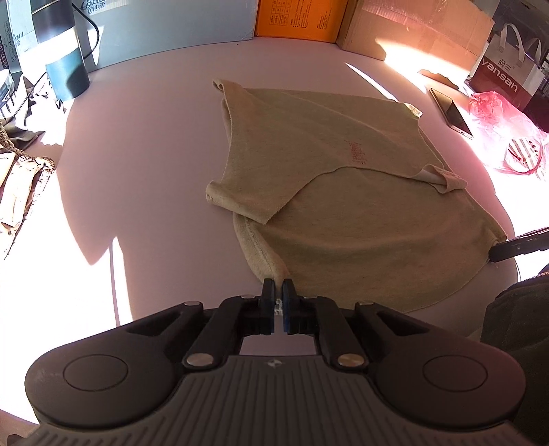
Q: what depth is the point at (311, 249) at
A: 0.192 metres or so.
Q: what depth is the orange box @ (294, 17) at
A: 0.429 metres or so.
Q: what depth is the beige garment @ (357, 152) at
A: 0.275 metres or so.
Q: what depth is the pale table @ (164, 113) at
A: 0.282 metres or so.
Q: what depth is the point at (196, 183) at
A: 0.233 metres or so.
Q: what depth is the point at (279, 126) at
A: 0.278 metres or so.
